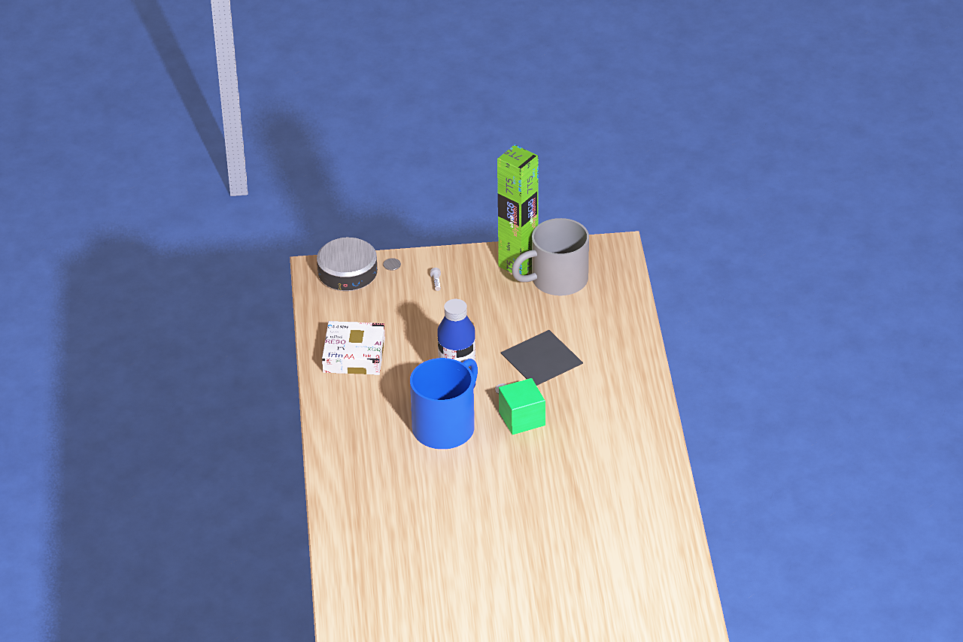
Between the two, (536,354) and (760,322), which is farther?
(760,322)

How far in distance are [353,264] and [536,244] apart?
0.858 feet

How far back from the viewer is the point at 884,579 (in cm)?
451.0

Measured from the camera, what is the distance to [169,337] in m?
4.989

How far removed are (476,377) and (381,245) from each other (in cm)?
164.5

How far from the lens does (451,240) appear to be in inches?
204.20

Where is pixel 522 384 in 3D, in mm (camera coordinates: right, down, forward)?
(55, 85, 3535)

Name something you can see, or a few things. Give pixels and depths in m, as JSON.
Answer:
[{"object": "coin", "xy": [392, 264], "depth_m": 3.791}, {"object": "mug", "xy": [443, 402], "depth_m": 3.456}]

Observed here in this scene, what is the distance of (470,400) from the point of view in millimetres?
3486

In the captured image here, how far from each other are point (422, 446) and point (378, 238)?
171.4 centimetres

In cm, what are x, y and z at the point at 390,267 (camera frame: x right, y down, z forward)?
(-13.0, -7.7, 378.6)

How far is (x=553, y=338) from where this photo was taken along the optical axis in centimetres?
366.9

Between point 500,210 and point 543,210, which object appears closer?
point 500,210

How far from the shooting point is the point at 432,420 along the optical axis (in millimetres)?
3480

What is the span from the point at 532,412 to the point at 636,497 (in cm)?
18.8

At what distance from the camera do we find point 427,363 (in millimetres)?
3512

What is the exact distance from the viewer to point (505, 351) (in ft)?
11.977

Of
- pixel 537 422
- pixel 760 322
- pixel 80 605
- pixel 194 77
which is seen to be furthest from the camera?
pixel 194 77
